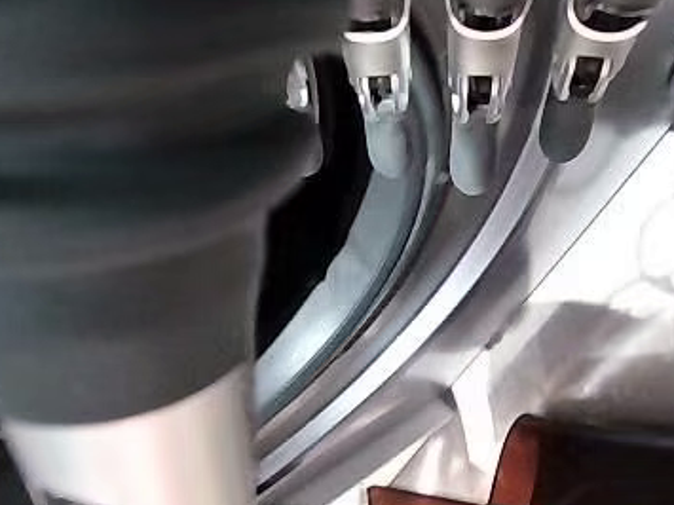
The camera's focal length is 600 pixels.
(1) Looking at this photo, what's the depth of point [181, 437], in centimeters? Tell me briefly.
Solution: Looking through the camera, point [181, 437] is about 7.4 centimeters away.
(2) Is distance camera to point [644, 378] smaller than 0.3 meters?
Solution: No.
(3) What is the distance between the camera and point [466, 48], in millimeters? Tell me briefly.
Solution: Relative to the camera, point [466, 48] sits at a depth of 146 millimeters.
